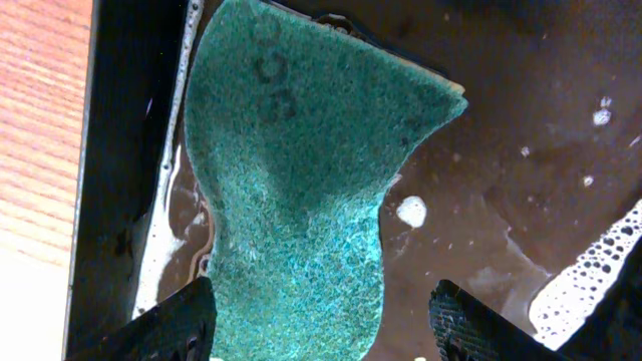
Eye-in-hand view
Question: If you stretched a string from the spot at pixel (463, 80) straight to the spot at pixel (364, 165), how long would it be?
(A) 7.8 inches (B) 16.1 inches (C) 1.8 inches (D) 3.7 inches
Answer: (C) 1.8 inches

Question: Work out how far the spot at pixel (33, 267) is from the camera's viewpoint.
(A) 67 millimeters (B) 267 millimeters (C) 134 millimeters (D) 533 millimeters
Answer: (C) 134 millimeters

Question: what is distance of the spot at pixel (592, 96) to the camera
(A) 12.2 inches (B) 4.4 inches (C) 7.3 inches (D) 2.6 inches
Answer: (B) 4.4 inches

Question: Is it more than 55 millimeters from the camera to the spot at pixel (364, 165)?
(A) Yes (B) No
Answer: (A) Yes

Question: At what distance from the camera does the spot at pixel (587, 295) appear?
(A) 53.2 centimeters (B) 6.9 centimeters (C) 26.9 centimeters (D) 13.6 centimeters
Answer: (D) 13.6 centimeters

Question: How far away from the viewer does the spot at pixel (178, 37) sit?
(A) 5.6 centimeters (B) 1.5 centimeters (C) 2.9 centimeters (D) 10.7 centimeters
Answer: (D) 10.7 centimeters

